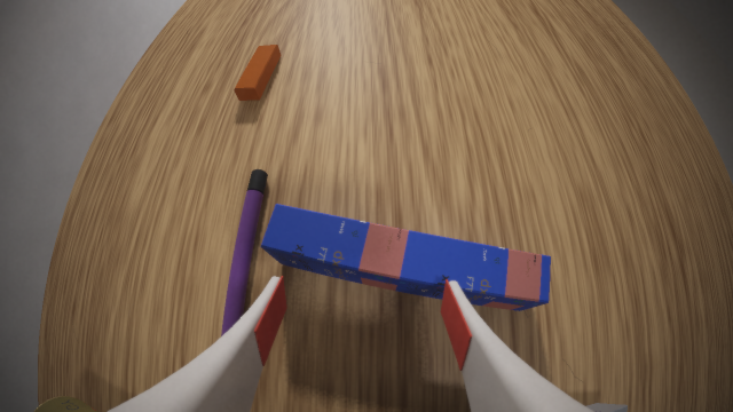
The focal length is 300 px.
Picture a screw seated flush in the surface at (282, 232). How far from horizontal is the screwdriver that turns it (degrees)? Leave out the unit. 90
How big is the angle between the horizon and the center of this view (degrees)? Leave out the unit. 65
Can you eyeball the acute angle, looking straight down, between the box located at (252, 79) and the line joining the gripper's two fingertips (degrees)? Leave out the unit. 84
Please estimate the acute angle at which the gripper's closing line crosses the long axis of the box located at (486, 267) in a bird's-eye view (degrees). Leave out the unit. 12
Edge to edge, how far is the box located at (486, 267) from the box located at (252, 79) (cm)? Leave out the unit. 10.6
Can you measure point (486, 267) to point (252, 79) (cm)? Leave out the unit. 19.2
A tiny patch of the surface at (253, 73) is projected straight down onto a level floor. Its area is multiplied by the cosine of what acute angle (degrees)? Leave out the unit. 1
